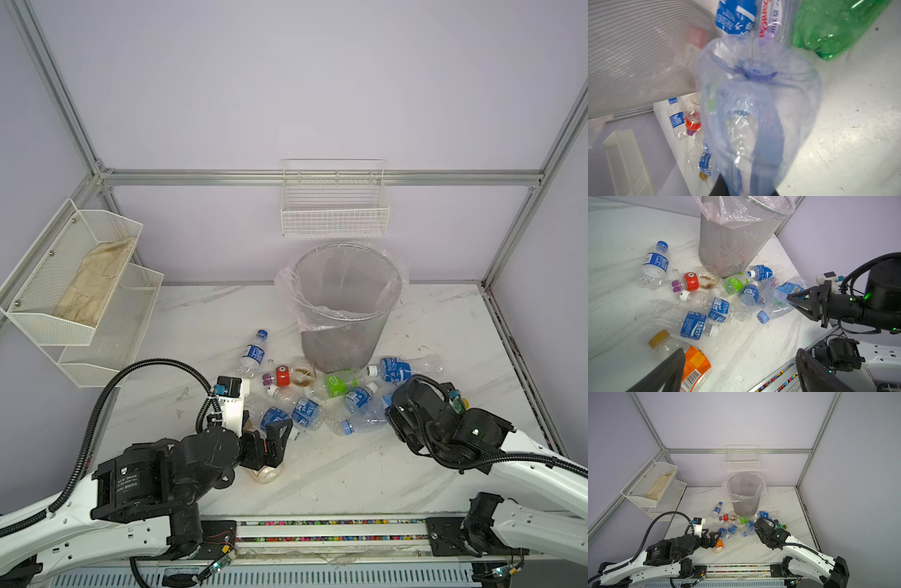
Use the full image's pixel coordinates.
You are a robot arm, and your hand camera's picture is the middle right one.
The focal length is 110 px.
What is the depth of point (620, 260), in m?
0.326
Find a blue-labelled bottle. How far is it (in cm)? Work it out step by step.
Pixel: (692, 325)
Edge pixels: (652, 312), (716, 334)
Size in the image = sqrt((716 - 652)^2 + (334 - 312)^2) = 68 px
True size: about 17.9 cm
Depth = focal length * true size / size in the image = 110 * 17.9 / 68 = 29.0 cm
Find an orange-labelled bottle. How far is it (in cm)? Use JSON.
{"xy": [696, 365], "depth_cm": 26.5}
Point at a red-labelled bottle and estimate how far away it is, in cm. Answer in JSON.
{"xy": [689, 282], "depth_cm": 33.1}
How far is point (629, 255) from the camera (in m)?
0.342
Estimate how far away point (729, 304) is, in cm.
33.6
